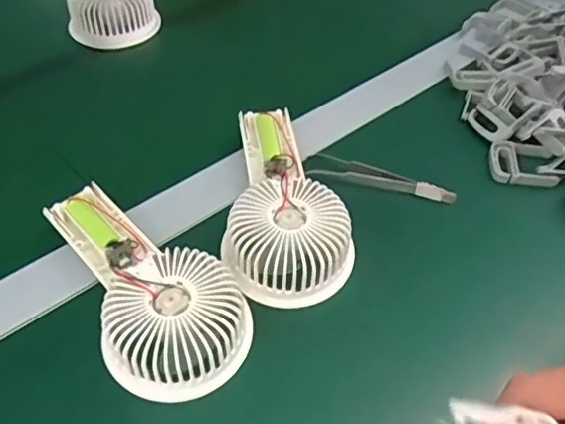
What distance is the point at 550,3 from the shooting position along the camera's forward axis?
2.043 feet

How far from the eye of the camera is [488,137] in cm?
47.3

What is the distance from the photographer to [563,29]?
1.817 ft

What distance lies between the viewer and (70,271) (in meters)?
0.364

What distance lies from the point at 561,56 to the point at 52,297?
0.484 m

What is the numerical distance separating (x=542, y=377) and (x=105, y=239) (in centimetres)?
26.7

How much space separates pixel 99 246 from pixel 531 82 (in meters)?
0.382

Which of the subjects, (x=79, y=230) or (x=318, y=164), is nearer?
(x=79, y=230)

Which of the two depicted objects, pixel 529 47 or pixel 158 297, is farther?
pixel 529 47

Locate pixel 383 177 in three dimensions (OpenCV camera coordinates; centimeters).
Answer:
(7.6, -2.6, 43.2)

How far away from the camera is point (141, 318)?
0.320 meters

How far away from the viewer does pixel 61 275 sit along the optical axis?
363 mm

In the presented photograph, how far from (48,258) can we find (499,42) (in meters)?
0.456

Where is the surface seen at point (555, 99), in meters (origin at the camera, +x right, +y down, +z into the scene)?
(0.237, -0.098, 0.499)

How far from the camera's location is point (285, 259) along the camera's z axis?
356 millimetres

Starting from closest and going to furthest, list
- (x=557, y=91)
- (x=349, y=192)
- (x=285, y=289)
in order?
(x=285, y=289) < (x=349, y=192) < (x=557, y=91)

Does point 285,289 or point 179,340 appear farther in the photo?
point 285,289

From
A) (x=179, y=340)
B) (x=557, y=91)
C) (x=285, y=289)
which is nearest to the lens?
(x=179, y=340)

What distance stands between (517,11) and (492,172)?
264mm

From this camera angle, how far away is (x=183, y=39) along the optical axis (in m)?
0.726

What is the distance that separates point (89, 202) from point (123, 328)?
4.45 inches

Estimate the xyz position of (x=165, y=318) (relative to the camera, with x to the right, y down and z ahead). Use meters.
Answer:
(-0.065, 0.059, 0.320)

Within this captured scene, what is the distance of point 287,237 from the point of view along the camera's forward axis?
1.174 ft
